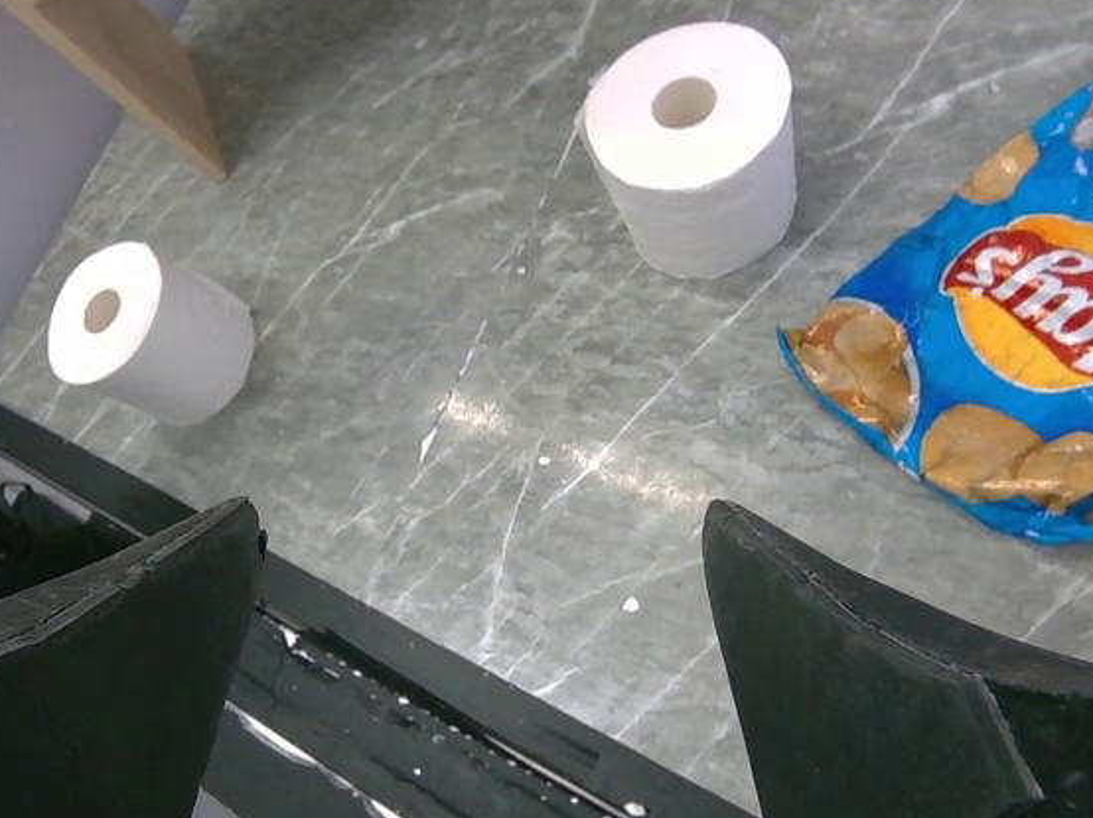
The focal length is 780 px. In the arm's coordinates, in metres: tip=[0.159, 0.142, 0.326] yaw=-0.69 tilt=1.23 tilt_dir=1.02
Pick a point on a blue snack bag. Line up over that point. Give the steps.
Blue snack bag: at (967, 349)
Where the gripper would land: (719, 631)
Gap right in the picture ≈ 0.142 m
Gap up in the picture ≈ 0.137 m
Picture right, in the arm's axes = (cos(yaw), sin(yaw)) = (cos(-0.69), sin(-0.69)) = (0.771, -0.637)
Picture up, in the arm's axes = (-sin(yaw), cos(yaw)) = (0.637, 0.771)
Move = gap right · picture right + gap up · picture up = 0.142 · (0.771, -0.637) + 0.137 · (0.637, 0.771) = (0.197, 0.015) m
Goal = tip + move = (0.159, 0.142) + (0.197, 0.015) = (0.356, 0.157) m
Distance to move = √(0.197² + 0.015²) = 0.198 m
Lined up already (within 0.02 m)? 0.198 ≥ 0.02, so no
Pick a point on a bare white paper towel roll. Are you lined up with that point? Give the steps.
Bare white paper towel roll: at (685, 123)
Where the gripper would land: (719, 631)
Gap right in the picture ≈ 0.017 m, after correcting for the viewing angle (in raw pixels, the point is left of the landing spot)
Gap up in the picture ≈ 0.273 m
Picture right, in the arm's axes = (cos(yaw), sin(yaw)) = (cos(-0.69), sin(-0.69)) = (0.771, -0.637)
Picture up, in the arm's axes = (-sin(yaw), cos(yaw)) = (0.637, 0.771)
Move = gap right · picture right + gap up · picture up = 0.017 · (0.771, -0.637) + 0.273 · (0.637, 0.771) = (0.187, 0.200) m
Goal = tip + move = (0.159, 0.142) + (0.187, 0.200) = (0.346, 0.342) m
Distance to move = √(0.187² + 0.200²) = 0.274 m
Lined up (within 0.02 m)? 0.274 ≥ 0.02, so no
